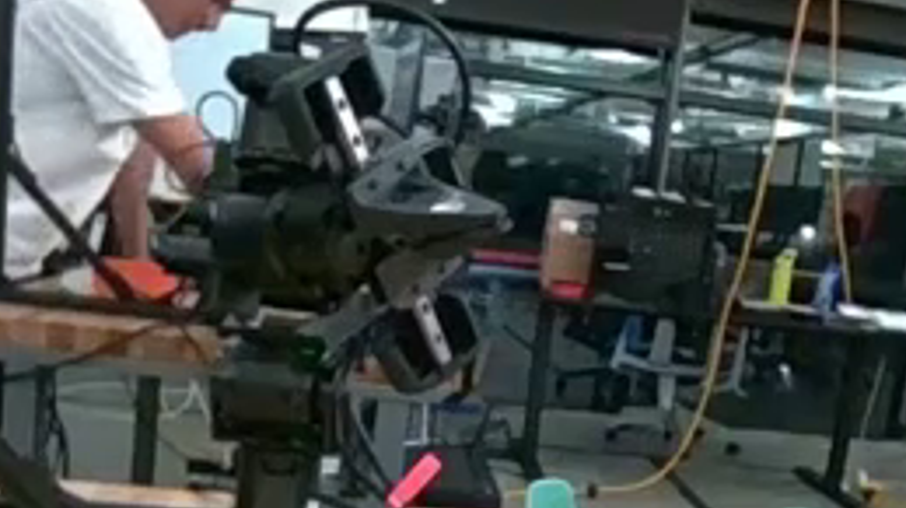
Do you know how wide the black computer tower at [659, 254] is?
roughly 38.4 centimetres
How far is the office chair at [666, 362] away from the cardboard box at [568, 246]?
roughly 69.8 centimetres
